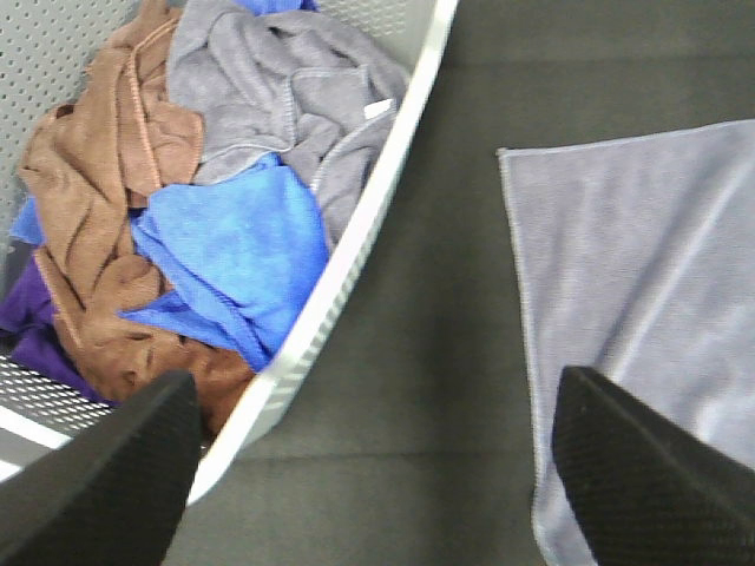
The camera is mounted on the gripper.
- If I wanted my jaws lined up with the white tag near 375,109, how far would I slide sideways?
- 0.5 centimeters to the right
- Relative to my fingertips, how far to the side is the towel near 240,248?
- 8.9 centimeters to the left
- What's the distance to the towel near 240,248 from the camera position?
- 40.1 centimeters
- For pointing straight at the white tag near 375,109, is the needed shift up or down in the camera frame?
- Up
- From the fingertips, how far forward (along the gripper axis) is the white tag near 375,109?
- 34.5 centimeters
